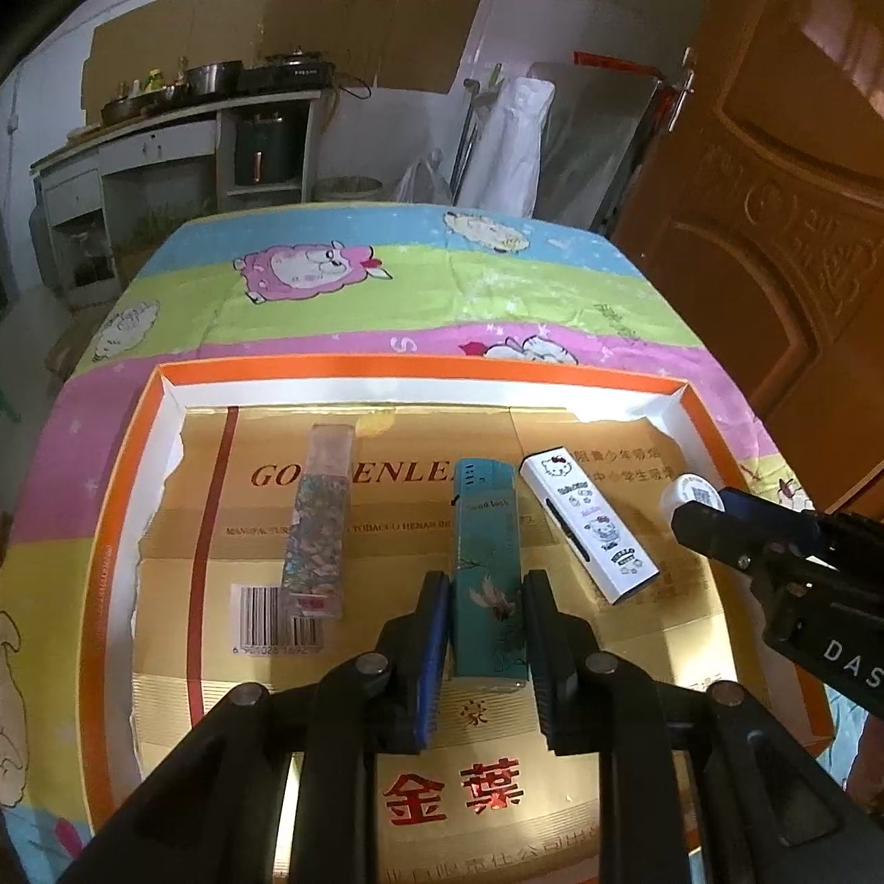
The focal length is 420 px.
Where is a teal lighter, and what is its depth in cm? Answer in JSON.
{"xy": [487, 545], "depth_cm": 12.9}
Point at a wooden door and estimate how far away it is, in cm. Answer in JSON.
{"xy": [800, 205], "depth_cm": 40.3}
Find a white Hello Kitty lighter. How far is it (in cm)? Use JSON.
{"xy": [589, 528], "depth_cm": 17.3}
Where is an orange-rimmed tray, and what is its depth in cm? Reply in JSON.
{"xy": [426, 371], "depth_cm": 19.6}
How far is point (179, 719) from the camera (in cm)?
9.9
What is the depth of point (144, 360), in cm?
18.9
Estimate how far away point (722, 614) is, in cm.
17.8
